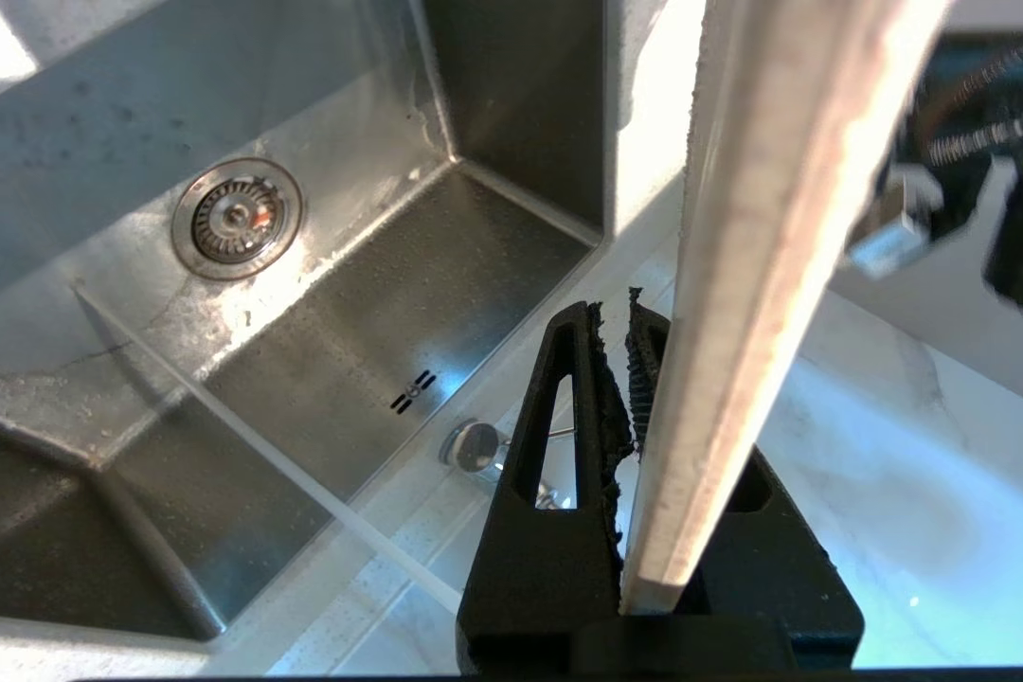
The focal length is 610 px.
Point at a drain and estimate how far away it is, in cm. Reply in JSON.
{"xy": [238, 214], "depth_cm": 52.2}
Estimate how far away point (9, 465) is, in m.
0.435
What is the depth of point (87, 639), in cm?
34.9
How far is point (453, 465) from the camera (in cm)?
57.9
